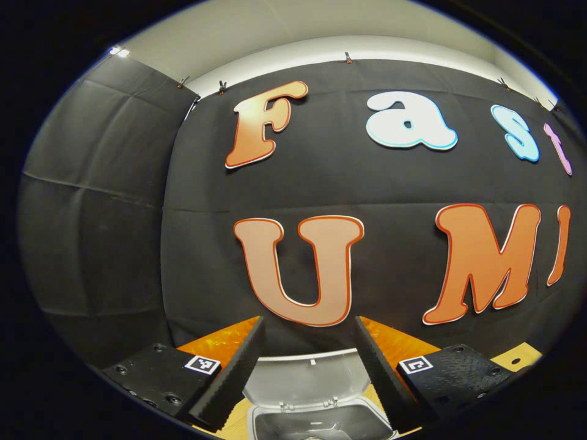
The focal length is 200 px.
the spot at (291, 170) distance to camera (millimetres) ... 494
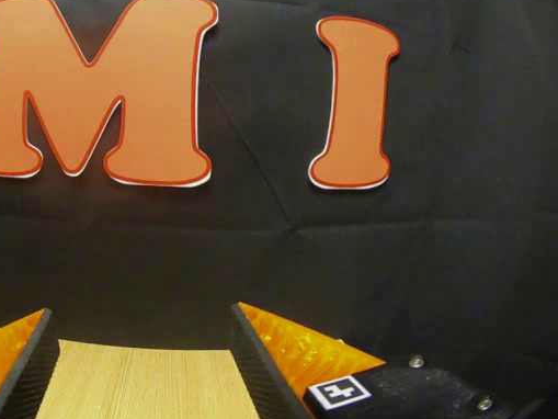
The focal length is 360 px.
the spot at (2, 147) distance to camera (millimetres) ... 389
